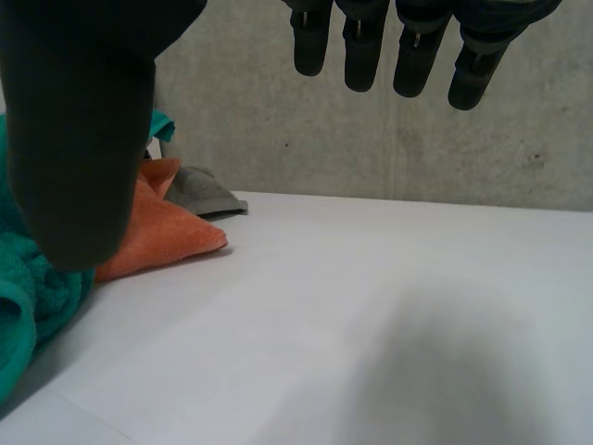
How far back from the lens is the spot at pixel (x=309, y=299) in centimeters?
31.0
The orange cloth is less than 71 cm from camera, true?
Yes.
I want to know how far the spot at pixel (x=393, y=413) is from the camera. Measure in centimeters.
18.9
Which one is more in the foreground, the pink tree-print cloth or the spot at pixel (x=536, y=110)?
No pink tree-print cloth in this image.
